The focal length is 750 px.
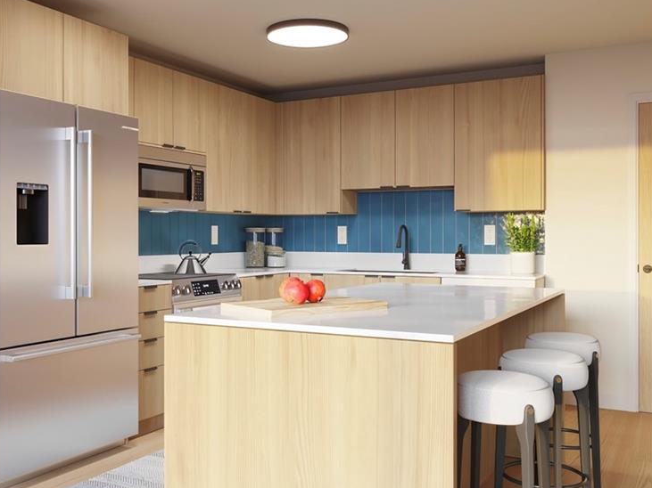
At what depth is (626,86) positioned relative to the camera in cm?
495

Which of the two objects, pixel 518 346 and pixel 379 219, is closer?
pixel 518 346

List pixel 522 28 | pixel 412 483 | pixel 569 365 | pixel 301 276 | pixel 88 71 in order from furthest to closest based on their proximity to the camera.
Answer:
1. pixel 301 276
2. pixel 522 28
3. pixel 88 71
4. pixel 569 365
5. pixel 412 483

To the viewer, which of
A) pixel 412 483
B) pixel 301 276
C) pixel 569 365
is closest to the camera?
pixel 412 483

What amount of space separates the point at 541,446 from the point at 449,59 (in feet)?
11.6

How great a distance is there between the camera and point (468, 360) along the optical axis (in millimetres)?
3305

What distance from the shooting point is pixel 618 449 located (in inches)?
158

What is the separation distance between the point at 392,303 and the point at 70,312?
158 centimetres

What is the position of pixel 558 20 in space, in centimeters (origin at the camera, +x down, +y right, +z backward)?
(-126, 131, -438)

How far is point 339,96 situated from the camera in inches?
234

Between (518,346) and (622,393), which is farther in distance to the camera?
(622,393)

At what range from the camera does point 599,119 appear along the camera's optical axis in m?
5.00

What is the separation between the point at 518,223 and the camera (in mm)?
5393

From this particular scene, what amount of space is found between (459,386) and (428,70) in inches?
146

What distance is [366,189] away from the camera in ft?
19.2

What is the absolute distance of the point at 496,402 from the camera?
222cm

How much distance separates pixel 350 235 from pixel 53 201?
3.17m

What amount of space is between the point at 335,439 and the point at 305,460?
0.41ft

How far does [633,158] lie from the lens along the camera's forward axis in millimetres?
4924

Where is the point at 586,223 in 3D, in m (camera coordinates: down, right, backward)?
(-0.13, 1.71, -5.04)

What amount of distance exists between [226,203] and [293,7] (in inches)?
70.4

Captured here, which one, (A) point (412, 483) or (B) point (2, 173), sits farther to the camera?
(B) point (2, 173)

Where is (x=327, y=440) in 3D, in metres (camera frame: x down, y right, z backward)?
(0.56, 0.00, -2.13)
